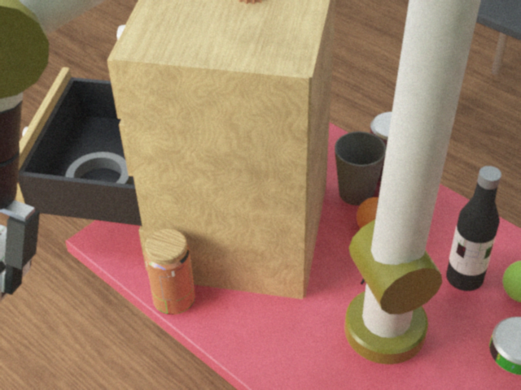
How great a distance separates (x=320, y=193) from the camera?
137.0cm

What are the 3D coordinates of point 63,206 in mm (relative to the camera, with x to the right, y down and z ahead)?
(-303, 18, 1276)

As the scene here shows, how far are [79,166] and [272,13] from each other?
43.2cm

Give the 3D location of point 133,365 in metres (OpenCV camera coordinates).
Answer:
(-0.299, 0.400, 1.949)

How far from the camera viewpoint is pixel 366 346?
1208 mm

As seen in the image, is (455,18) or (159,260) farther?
(159,260)

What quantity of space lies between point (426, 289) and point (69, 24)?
216.0 centimetres

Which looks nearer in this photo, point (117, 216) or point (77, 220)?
point (117, 216)

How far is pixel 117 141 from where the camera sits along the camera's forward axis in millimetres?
1407

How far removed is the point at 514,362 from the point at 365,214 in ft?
1.099

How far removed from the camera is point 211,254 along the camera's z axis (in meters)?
1.274

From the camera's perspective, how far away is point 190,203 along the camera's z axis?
1.199 meters

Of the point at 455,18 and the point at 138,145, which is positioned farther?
the point at 138,145

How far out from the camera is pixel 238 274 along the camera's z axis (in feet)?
4.251

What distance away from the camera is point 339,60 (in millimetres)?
2768

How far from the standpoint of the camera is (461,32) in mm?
847

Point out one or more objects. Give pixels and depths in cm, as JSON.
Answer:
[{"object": "bottle", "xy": [475, 234], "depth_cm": 122.1}, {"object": "jar", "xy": [169, 271], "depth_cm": 121.4}]

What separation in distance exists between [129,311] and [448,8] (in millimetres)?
1419
